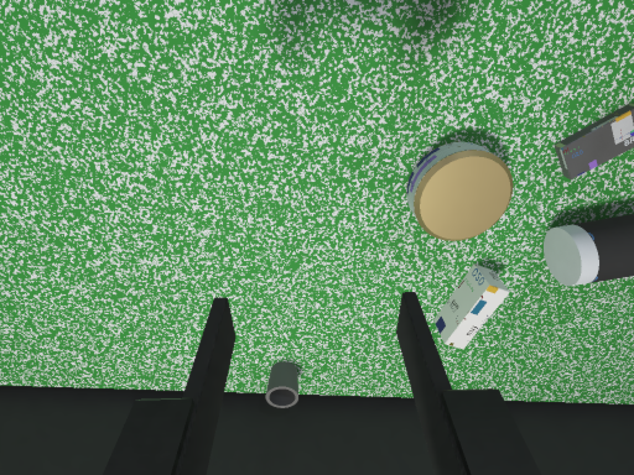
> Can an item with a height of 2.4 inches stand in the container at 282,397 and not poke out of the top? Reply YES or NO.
NO
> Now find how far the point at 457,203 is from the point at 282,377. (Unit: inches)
11.0
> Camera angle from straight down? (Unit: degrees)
29
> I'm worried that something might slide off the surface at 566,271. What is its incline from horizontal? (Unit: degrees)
90
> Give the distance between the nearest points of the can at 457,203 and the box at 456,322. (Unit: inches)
2.2
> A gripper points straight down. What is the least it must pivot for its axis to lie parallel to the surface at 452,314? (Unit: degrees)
0
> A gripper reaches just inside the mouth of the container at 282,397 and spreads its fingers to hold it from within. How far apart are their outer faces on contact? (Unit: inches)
1.2
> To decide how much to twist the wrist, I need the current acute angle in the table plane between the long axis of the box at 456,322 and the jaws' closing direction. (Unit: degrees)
68
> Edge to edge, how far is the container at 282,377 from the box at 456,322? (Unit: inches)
7.0
